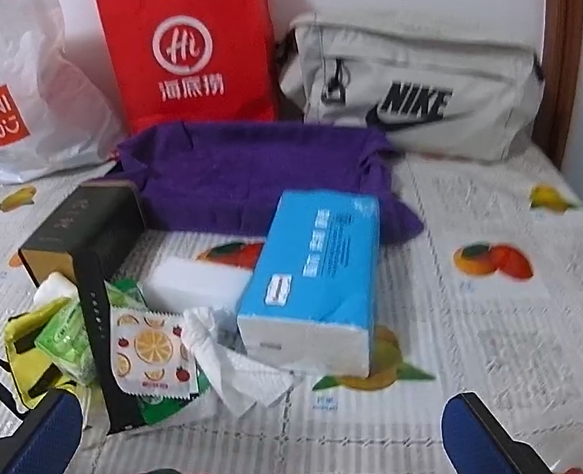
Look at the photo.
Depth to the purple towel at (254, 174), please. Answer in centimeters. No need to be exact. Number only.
53
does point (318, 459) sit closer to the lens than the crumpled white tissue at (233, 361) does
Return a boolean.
True
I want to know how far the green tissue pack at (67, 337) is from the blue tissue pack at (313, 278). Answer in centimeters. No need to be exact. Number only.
18
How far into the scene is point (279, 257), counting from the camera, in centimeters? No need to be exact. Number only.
32
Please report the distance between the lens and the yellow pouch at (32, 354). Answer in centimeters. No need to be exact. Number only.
28
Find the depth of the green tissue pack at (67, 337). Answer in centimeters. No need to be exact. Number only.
26
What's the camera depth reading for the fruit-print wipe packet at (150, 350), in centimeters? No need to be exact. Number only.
27
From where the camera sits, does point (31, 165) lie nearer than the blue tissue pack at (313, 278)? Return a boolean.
False
